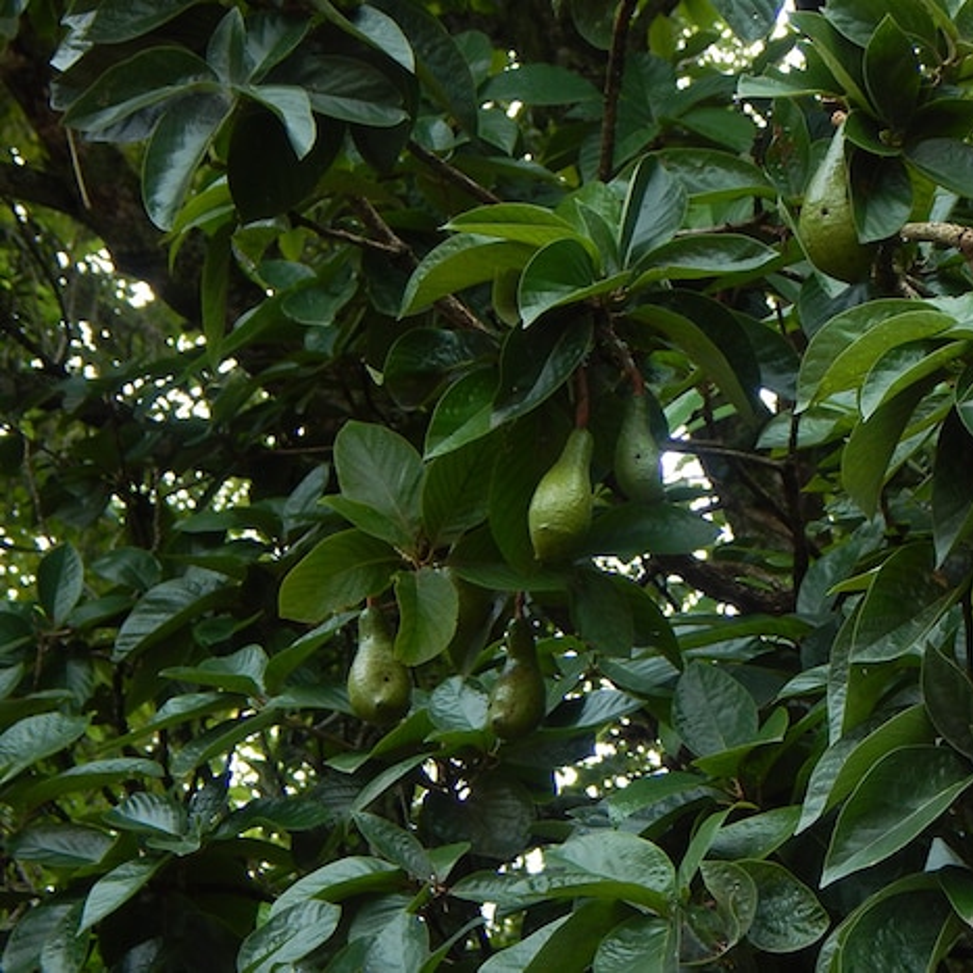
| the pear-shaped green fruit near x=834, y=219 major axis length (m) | 0.12 |
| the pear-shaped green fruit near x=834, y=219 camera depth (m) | 2.21 |
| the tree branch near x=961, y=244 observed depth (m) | 2.27 |
